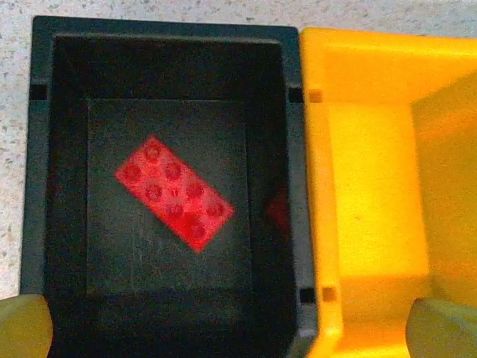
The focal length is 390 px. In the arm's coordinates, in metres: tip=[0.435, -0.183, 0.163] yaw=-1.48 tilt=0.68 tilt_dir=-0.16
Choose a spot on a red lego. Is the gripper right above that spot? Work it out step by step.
Red lego: pixel (187, 205)
Where the gripper would land: (180, 275)
Gap right in the picture ≈ 0.002 m
Gap up in the picture ≈ 0.040 m
Picture right, in the arm's axes = (cos(yaw), sin(yaw)) = (cos(-1.48), sin(-1.48)) = (0.091, -0.996)
Picture up, in the arm's axes = (-sin(yaw), cos(yaw)) = (0.996, 0.091)
Move = gap right × picture right + gap up × picture up = 0.002 × (0.091, -0.996) + 0.040 × (0.996, 0.091) = (0.040, 0.002) m
New position = tip + move = (0.435, -0.183) + (0.040, 0.002) = (0.475, -0.181) m
Distance to move = √(0.040² + 0.002²) = 0.040 m
Lined up (within 0.02 m)? 0.040 ≥ 0.02, so no
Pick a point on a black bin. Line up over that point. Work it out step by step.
Black bin: pixel (158, 318)
Where the gripper would land: (180, 275)
Gap right in the picture ≈ -0.012 m
Gap up in the picture ≈ -0.025 m
Picture right, in the arm's axes = (cos(yaw), sin(yaw)) = (cos(-1.48), sin(-1.48)) = (0.091, -0.996)
Picture up, in the arm's axes = (-sin(yaw), cos(yaw)) = (0.996, 0.091)
Move = gap right × picture right + gap up × picture up = -0.012 × (0.091, -0.996) + (-0.025) × (0.996, 0.091) = (-0.026, 0.010) m
New position = tip + move = (0.435, -0.183) + (-0.026, 0.010) = (0.409, -0.173) m
Distance to move = √((-0.026)² + 0.010²) = 0.028 m
Lined up before the move (within 0.02 m)? 0.028 ≥ 0.02, so no
